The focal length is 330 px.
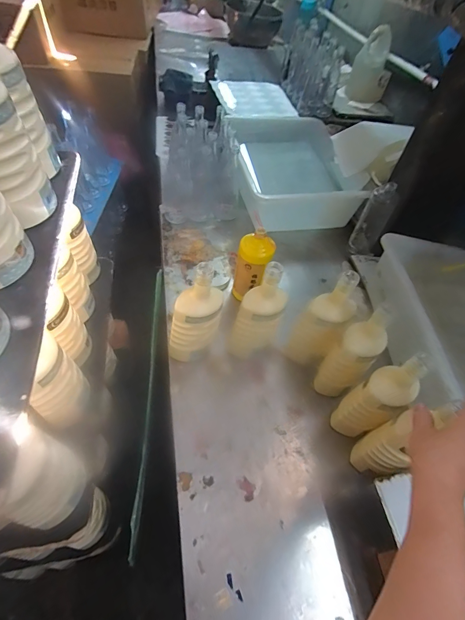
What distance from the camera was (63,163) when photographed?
61.9 cm

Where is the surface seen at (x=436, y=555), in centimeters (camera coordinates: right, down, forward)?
(17.5, 21.1, 28.5)

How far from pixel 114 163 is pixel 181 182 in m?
0.339

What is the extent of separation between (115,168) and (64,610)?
1.380 meters

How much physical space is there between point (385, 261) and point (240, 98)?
0.967 meters

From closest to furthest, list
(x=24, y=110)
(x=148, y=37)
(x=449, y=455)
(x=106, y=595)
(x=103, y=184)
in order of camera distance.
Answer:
(x=449, y=455) → (x=24, y=110) → (x=106, y=595) → (x=103, y=184) → (x=148, y=37)

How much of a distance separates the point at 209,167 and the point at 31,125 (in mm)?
537

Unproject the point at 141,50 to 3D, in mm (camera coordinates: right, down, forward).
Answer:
(-524, -1489, 1903)

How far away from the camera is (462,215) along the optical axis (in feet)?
2.963

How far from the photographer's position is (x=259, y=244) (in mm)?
733

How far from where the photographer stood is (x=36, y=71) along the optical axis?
164.8 centimetres

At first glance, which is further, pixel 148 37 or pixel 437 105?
pixel 148 37

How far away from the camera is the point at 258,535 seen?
548 millimetres

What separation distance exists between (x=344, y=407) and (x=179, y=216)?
0.713 m

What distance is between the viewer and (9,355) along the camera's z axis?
0.382 metres

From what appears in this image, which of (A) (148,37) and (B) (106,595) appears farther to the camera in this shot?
(A) (148,37)

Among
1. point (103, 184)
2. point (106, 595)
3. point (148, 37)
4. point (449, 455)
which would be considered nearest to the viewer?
point (449, 455)

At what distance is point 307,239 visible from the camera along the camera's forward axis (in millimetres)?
1032

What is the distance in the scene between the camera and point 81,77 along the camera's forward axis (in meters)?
1.814

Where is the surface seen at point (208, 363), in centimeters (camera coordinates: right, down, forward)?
(-5.5, 12.2, 74.9)

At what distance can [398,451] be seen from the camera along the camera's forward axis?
0.509 m

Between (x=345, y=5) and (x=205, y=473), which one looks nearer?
(x=205, y=473)

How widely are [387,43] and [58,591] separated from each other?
2.116 metres
